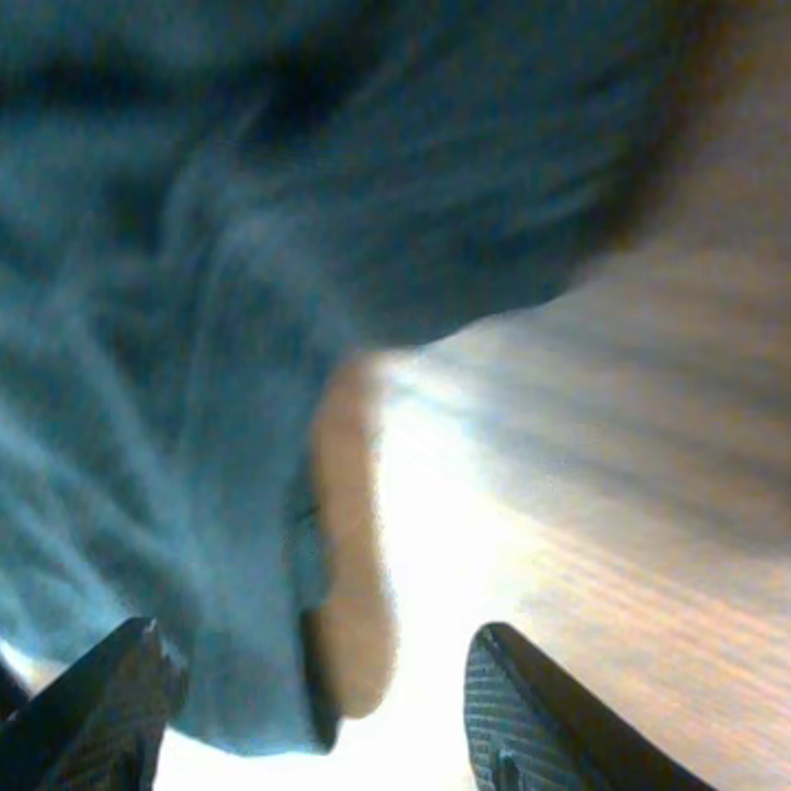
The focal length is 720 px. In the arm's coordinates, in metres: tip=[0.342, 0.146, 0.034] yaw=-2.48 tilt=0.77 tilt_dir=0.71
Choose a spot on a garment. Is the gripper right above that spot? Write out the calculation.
Garment: pixel (117, 205)
Spot straight below the gripper: (493, 512)
Error right in the image: about -0.088 m
Error up in the image: about 0.042 m
Image right, in the arm's axes = (cos(yaw), sin(yaw)) = (cos(-2.48), sin(-2.48)) = (-0.789, -0.614)
Image up, in the arm's axes = (-sin(yaw), cos(yaw)) = (0.614, -0.789)
Move = error right * image right + error up * image up = -0.088 * (-0.789, -0.614) + 0.042 * (0.614, -0.789) = (0.095, 0.021) m
Target = tip + move = (0.342, 0.146) + (0.095, 0.021) = (0.437, 0.167) m
Length of the move = sqrt(0.095^2 + 0.021^2) = 0.097 m
Lined up (within 0.02 m)? 0.097 >= 0.02, so no
